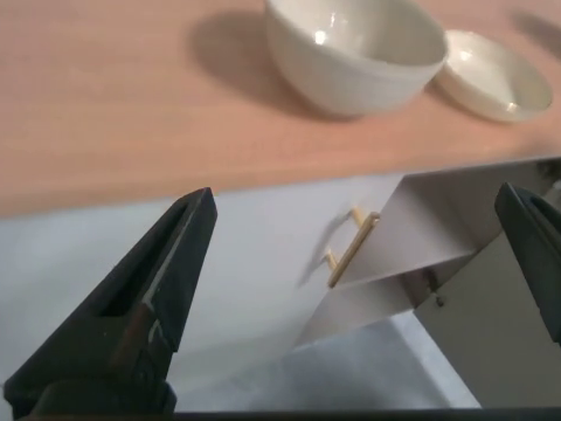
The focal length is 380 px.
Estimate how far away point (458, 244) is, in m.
0.800
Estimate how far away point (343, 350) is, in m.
1.027
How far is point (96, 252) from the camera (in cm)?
28.3
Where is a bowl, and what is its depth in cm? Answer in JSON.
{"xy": [347, 74], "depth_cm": 24.7}
